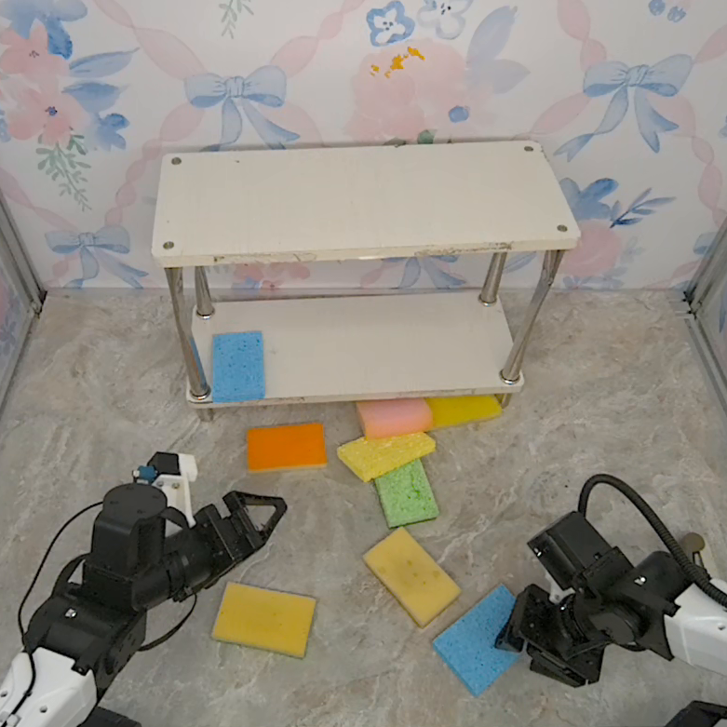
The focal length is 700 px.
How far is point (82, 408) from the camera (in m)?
1.08
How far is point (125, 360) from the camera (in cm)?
113.5
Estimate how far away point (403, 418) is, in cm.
101.9
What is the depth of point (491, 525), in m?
0.96
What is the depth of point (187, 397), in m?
1.00
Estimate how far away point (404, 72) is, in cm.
96.6
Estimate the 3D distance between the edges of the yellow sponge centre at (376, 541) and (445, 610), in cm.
12.1
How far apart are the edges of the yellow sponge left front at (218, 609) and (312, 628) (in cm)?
12.0
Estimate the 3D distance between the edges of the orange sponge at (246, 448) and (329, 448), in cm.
12.3
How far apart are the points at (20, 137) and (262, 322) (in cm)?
45.0
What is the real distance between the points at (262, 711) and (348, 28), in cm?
86.1
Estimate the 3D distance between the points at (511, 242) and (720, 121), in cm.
47.0
